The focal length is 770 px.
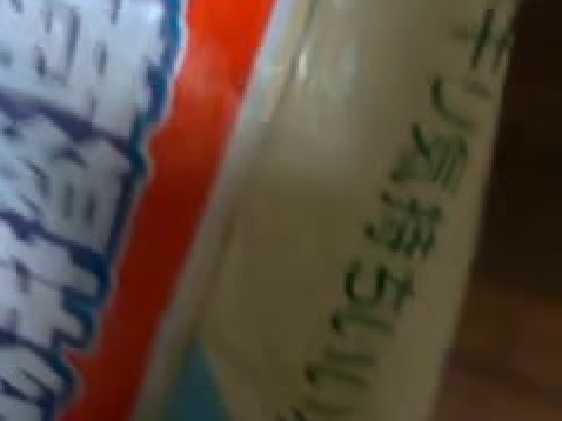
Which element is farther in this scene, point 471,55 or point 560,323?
point 560,323

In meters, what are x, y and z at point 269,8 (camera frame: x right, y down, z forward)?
(-0.002, -0.021, 0.084)

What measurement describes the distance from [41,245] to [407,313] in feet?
0.15

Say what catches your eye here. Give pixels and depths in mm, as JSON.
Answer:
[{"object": "printed wrapper", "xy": [92, 128], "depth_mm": 81}]

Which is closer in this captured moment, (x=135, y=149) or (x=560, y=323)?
(x=135, y=149)

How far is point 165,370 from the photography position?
89 mm

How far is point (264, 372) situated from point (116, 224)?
2.5cm

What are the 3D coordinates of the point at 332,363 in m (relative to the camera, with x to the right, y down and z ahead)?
(0.006, 0.018, 0.095)

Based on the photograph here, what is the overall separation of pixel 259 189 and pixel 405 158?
0.70 inches

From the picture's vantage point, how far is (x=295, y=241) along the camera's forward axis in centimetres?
9.1

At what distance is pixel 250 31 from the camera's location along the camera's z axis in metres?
0.08

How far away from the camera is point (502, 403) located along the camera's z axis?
12.8 cm

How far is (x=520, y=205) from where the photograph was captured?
0.12 meters

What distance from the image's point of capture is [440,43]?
94 mm

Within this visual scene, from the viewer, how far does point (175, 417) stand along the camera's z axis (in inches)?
3.55

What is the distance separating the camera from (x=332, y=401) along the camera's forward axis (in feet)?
0.32

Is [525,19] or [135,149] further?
[525,19]
